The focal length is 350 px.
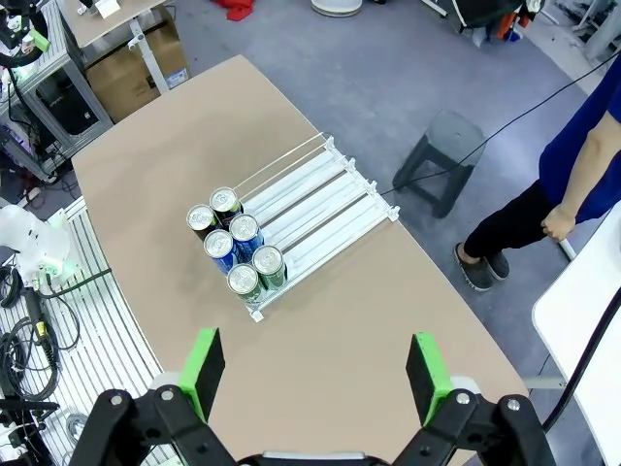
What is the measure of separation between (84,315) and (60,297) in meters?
0.109

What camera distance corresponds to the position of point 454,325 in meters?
0.674

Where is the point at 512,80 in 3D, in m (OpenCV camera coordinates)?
(1.517, -1.207, 2.102)

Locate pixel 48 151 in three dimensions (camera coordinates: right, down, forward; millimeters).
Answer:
(-1558, -535, 1618)

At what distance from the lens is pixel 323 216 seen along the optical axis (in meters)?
0.751

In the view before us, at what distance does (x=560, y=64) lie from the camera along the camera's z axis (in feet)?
7.328

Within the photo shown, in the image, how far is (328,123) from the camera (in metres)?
1.906

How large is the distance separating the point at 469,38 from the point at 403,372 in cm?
267.5

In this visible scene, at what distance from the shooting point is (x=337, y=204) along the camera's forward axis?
2.497ft

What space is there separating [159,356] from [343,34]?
2.329 meters

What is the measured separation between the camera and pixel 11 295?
2.602 ft

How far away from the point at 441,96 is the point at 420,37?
0.612 meters

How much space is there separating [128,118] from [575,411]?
7.826ft

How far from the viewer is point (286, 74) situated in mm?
2014

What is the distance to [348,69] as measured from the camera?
2039mm

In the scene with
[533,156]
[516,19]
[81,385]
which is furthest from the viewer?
[516,19]

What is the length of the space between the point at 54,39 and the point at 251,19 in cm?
143.7

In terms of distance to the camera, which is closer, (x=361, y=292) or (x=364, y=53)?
(x=361, y=292)

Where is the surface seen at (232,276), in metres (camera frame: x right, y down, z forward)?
(-0.128, 0.057, 0.568)

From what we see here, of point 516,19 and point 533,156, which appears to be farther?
point 516,19

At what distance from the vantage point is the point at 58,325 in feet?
2.601

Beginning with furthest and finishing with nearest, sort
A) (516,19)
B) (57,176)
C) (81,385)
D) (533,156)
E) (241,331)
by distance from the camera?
(516,19) → (533,156) → (57,176) → (81,385) → (241,331)

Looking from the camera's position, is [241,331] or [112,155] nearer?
[241,331]
